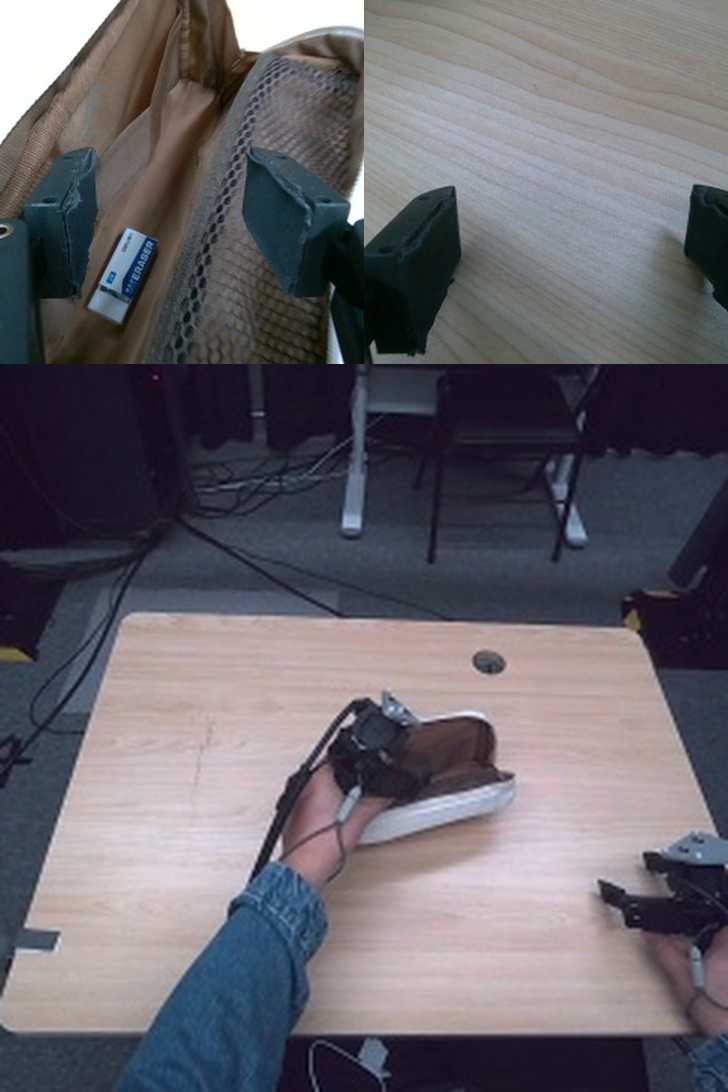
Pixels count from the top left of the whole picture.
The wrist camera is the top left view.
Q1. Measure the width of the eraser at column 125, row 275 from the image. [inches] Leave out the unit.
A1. 0.7

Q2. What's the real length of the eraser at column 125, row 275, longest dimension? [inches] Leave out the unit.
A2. 1.7

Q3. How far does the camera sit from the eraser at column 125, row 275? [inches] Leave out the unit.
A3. 6.2

